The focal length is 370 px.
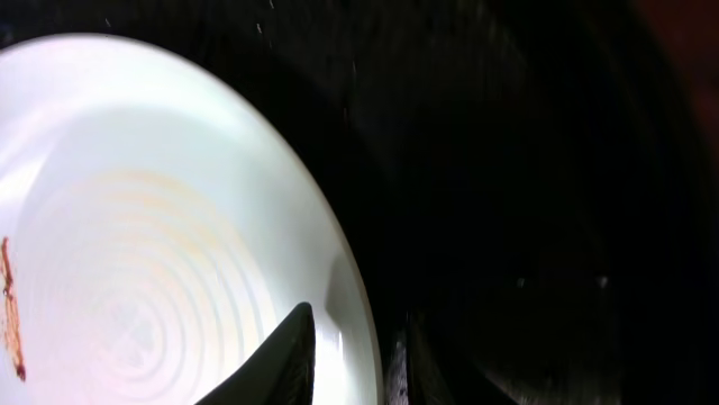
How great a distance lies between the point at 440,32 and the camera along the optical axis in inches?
3.93

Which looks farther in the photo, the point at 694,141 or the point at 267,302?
the point at 267,302

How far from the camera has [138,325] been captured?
12.5cm

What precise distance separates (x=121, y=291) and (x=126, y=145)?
51 millimetres

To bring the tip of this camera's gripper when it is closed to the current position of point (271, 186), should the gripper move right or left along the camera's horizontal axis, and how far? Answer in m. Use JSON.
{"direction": "left", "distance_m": 0.025}

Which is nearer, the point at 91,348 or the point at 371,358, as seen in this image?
the point at 371,358

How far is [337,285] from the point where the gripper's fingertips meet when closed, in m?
0.015

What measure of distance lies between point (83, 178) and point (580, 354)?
16.7 cm

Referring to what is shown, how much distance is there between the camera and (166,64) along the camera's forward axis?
0.116 m

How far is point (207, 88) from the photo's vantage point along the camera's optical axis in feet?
0.375

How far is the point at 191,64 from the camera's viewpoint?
118 mm

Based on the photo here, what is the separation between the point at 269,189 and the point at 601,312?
96mm

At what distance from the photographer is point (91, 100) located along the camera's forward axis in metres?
0.129

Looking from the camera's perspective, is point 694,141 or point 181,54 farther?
point 181,54

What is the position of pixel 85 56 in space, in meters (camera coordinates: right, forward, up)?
(-0.093, 0.124, 0.049)

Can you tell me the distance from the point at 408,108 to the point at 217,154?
0.200 ft

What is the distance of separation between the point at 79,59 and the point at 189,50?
0.041m

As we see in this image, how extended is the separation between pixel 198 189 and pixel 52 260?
2.73 inches

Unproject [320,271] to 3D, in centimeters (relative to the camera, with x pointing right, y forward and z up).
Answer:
(-1.0, 10.5, -2.0)

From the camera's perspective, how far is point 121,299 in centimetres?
12.7

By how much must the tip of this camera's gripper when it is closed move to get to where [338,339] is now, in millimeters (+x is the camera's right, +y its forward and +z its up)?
(-5, 10, -5)

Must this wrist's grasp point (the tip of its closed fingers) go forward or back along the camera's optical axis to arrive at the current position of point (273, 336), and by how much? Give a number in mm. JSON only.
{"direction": "back", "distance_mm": 23}

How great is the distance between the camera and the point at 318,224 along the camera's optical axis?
0.344 ft

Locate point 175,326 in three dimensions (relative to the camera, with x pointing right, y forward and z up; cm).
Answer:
(-6.0, 12.1, -4.2)

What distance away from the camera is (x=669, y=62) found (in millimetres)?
87
